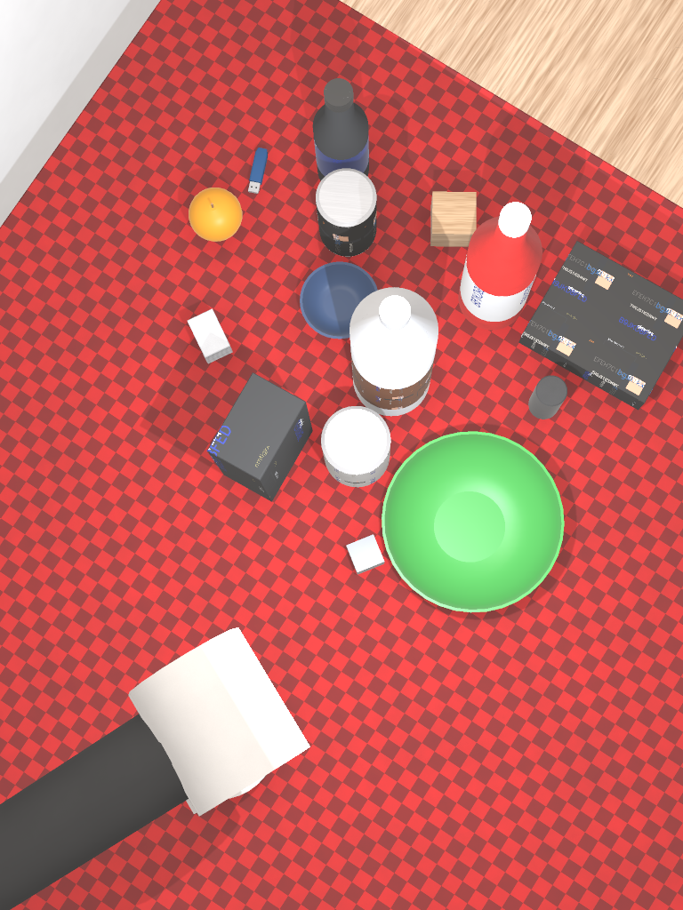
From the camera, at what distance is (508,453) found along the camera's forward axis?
1.671 metres

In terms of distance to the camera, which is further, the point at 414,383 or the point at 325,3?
the point at 325,3

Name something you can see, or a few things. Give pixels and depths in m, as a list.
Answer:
- bowl [334, 297]: 1.736 m

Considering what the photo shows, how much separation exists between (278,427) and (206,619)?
0.898 ft

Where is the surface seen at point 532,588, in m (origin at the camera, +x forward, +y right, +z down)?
(1.623, 0.205, 0.144)

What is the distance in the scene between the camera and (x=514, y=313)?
1.677 meters

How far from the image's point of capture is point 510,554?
5.525 feet

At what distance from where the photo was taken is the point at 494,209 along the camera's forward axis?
5.747 feet

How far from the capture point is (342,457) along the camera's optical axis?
1.600m

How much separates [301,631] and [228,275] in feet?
1.368

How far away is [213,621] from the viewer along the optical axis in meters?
1.686

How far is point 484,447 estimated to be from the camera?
5.496 feet

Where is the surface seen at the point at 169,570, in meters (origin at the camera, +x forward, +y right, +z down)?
(1.696, -0.193, 0.130)

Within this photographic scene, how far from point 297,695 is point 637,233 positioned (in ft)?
2.148

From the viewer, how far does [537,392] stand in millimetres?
1634

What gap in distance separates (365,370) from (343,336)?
7.70 inches

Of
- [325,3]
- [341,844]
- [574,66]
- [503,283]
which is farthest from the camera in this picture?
[574,66]

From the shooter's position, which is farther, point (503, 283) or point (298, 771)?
point (298, 771)
